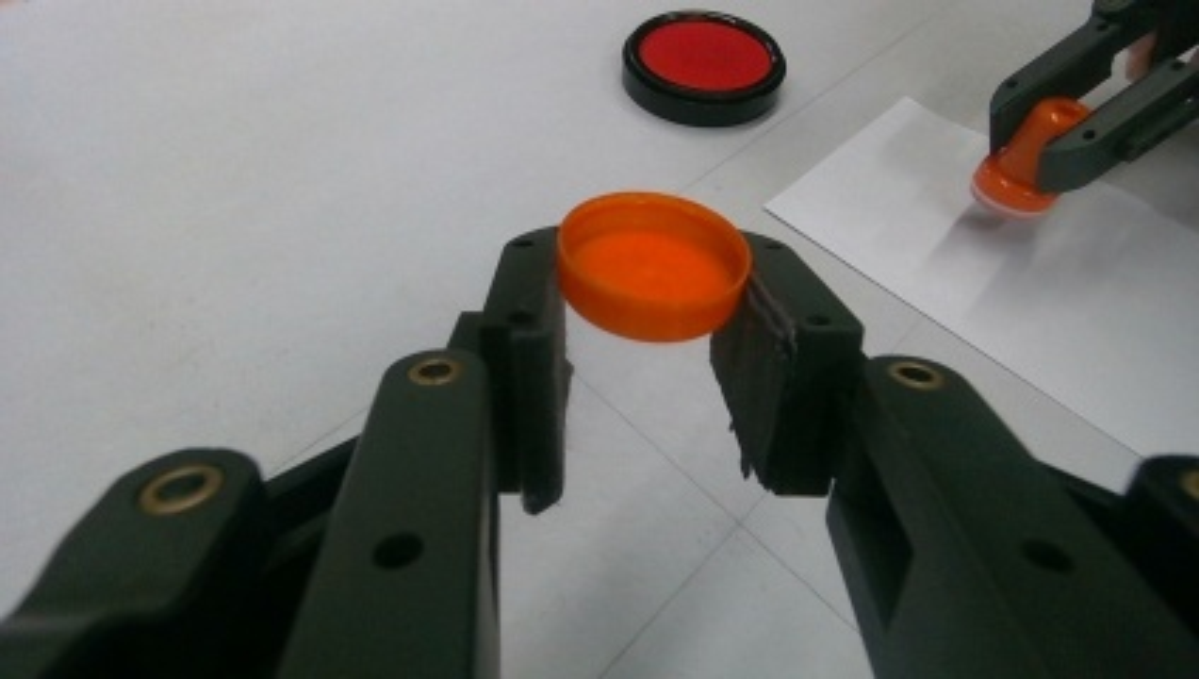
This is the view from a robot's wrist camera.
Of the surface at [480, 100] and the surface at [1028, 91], the surface at [1028, 91] is higher.
